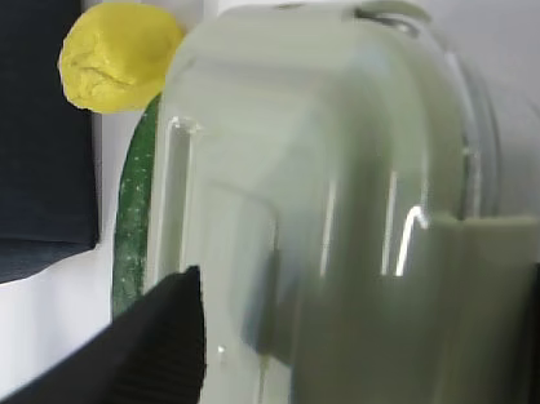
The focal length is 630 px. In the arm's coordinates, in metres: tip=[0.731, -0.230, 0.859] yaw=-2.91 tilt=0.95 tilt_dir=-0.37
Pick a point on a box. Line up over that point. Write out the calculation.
Box: pixel (350, 263)
Spot straight below the gripper: (358, 307)
Gap right in the image ≈ 0.012 m
Gap up in the image ≈ 0.010 m
Image right, in the arm's axes = (cos(yaw), sin(yaw)) = (cos(-2.91), sin(-2.91)) = (-0.973, -0.230)
Image up, in the arm's axes = (-sin(yaw), cos(yaw)) = (0.230, -0.973)
Move = gap right * image right + gap up * image up = 0.012 * (-0.973, -0.230) + 0.010 * (0.230, -0.973) = (-0.009, -0.012) m
Target = tip + move = (0.731, -0.230) + (-0.009, -0.012) = (0.722, -0.242) m
Distance to move = sqrt((-0.009)^2 + (-0.012)^2) = 0.015 m
Lined up before the move (within 0.02 m)? 0.015 < 0.02, so yes
